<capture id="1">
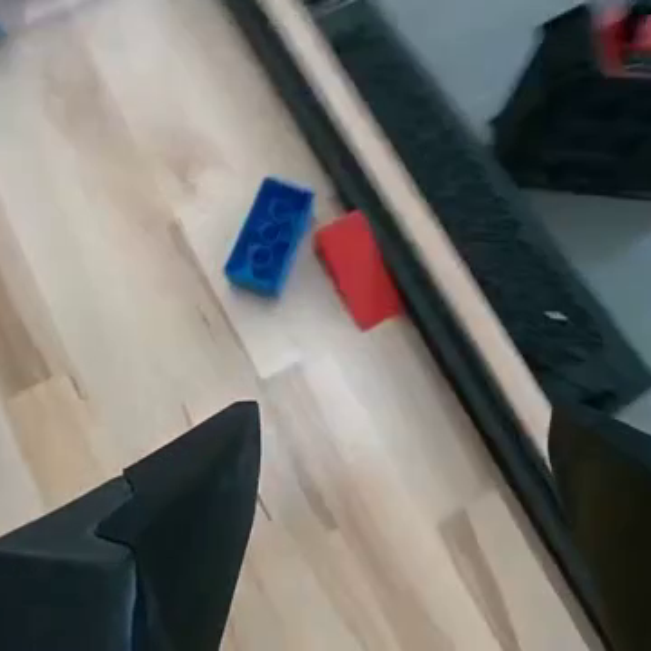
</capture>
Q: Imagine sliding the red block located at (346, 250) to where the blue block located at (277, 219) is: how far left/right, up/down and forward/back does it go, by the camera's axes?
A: 4.0 cm to the left, 1.8 cm up, 0.1 cm forward
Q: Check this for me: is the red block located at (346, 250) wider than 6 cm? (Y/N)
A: N
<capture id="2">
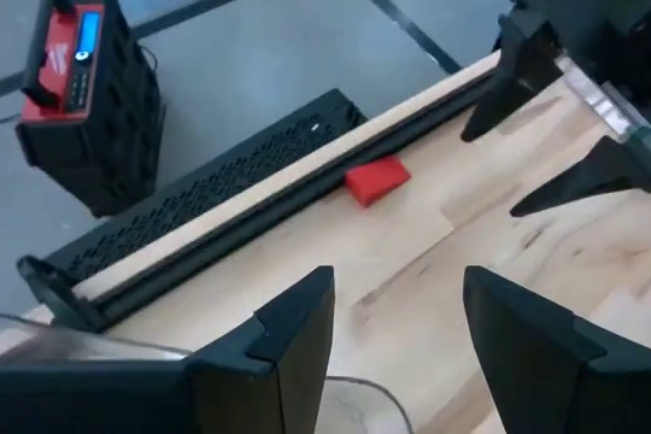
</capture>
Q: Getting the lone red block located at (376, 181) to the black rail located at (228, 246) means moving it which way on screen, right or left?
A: left
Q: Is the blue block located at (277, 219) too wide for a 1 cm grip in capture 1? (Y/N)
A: Y
